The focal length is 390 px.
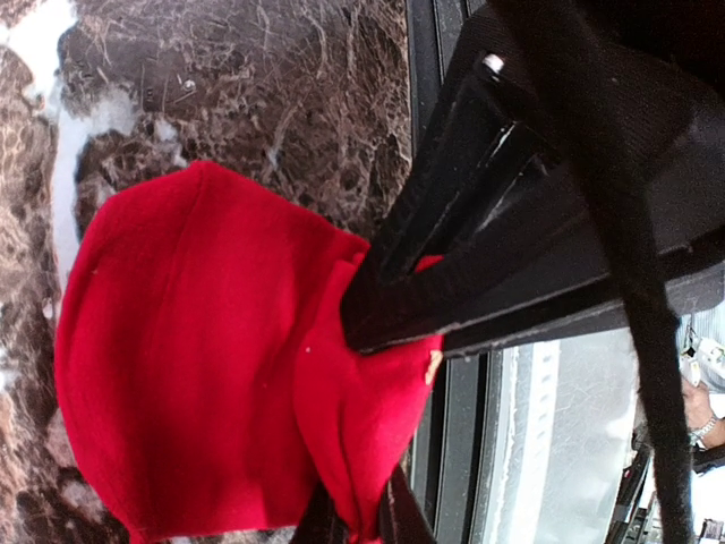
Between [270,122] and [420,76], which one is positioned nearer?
[270,122]

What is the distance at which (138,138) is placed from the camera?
2.73 inches

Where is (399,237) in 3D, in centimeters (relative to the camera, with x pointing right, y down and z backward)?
(0.9, -0.7, -7.9)

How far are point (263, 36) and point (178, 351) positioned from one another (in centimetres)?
8.1

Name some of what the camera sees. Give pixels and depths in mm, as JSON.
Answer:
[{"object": "red sock", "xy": [193, 363], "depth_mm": 72}]

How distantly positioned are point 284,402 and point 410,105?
103 mm

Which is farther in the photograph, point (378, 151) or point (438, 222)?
point (378, 151)

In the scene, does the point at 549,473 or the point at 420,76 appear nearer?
the point at 420,76

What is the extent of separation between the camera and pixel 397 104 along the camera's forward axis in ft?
0.397

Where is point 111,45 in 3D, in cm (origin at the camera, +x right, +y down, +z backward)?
(-5.3, -5.0, -6.3)

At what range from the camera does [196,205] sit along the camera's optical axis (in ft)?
0.243

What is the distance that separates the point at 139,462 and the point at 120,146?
0.209 ft

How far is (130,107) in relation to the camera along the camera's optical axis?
6.8 centimetres

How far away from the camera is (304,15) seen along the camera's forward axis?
9.7 centimetres

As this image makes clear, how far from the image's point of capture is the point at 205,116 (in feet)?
0.260

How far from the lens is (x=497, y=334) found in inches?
2.76

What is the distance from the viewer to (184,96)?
7.6cm

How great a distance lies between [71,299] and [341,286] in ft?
0.184
